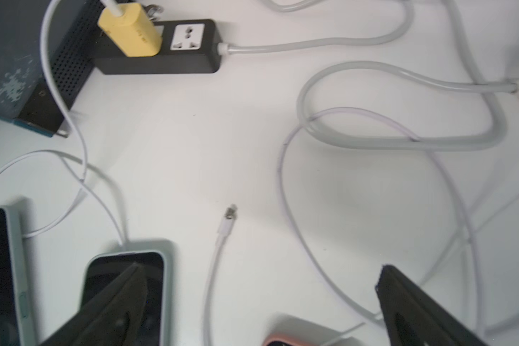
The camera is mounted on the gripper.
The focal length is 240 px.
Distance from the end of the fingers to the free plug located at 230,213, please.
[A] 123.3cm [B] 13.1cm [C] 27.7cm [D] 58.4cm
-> B
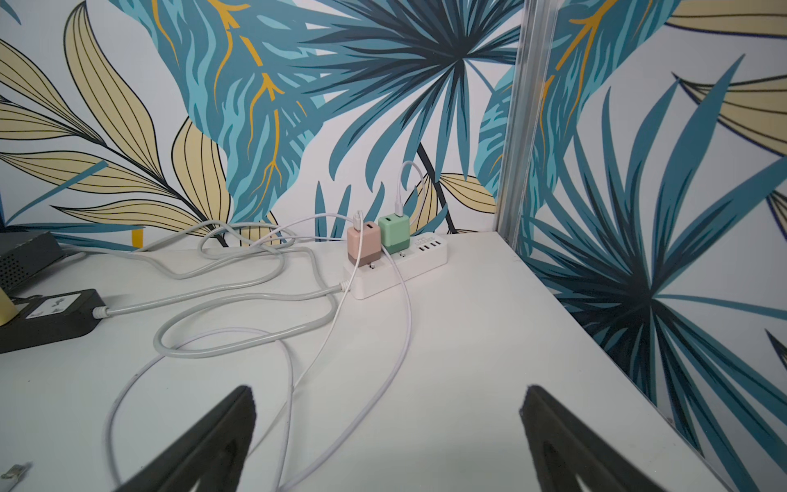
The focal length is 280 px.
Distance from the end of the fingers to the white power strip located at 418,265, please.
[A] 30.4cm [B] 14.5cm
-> A
